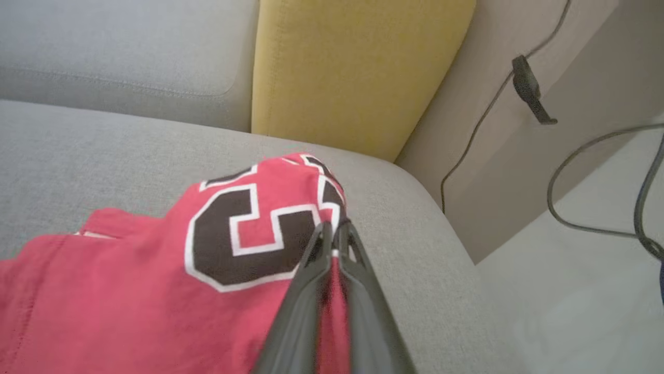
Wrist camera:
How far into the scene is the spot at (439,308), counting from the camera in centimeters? 23.5
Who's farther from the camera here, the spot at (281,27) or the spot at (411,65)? spot at (411,65)
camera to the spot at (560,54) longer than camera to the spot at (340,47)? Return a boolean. false
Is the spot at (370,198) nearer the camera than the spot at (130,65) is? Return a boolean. true
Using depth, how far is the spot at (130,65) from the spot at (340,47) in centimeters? 34.8
